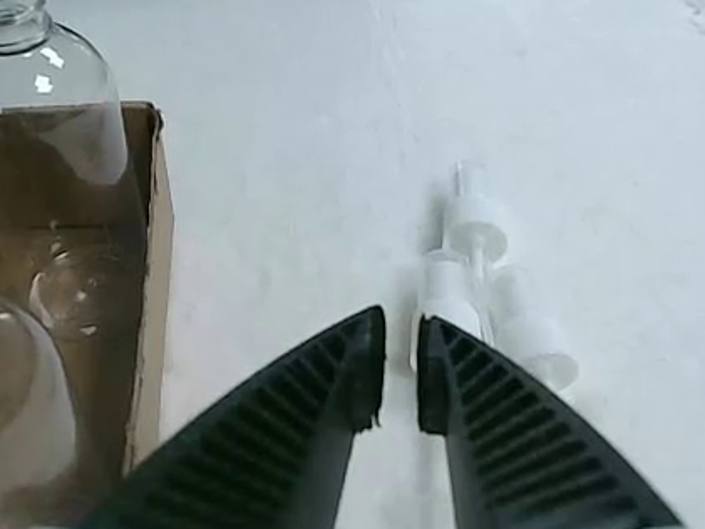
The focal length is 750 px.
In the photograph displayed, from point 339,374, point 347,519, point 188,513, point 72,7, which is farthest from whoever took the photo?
point 72,7

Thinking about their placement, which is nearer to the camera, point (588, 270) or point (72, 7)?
point (588, 270)

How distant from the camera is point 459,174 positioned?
318 mm

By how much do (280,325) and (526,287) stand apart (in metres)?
0.085

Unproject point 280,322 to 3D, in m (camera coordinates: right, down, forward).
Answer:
(-0.024, 0.020, 0.264)

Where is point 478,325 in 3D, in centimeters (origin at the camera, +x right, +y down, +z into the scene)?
(4.1, 2.0, 24.6)

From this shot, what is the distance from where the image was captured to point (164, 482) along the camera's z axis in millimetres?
96

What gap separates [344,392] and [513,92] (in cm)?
27.7

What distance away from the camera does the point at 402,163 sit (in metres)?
0.324

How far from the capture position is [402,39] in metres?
0.391

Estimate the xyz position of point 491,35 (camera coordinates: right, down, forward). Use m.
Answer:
(0.075, -0.124, 0.398)

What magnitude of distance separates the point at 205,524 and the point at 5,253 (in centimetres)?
17.7

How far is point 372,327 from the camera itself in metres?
0.136

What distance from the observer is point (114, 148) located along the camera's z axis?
0.720 ft

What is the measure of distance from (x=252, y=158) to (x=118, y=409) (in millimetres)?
123

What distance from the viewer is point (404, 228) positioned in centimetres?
29.7

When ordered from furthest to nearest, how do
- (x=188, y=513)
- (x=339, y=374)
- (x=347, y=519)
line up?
1. (x=347, y=519)
2. (x=339, y=374)
3. (x=188, y=513)

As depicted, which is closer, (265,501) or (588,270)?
(265,501)

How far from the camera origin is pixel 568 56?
1.276 feet

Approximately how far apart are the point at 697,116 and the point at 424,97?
0.137 metres

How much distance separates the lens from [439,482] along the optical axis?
0.226 m

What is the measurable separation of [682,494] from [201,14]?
1.048 ft

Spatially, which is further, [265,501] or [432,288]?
[432,288]
